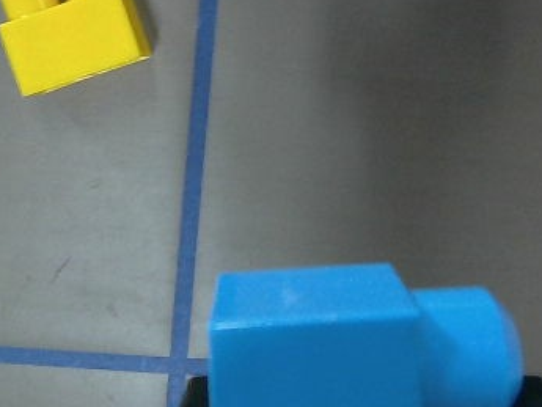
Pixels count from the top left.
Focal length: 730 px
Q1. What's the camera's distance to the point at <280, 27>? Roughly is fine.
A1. Maybe 0.39 m.

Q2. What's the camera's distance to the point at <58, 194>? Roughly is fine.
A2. Maybe 0.41 m.

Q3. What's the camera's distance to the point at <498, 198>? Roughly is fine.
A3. Maybe 0.41 m.

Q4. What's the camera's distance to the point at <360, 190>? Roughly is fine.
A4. Maybe 0.41 m.

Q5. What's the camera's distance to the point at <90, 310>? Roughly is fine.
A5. Maybe 0.43 m.

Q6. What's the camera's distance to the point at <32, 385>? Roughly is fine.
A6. Maybe 0.44 m.

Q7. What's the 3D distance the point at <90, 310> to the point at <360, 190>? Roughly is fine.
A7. Around 0.17 m, point to point.

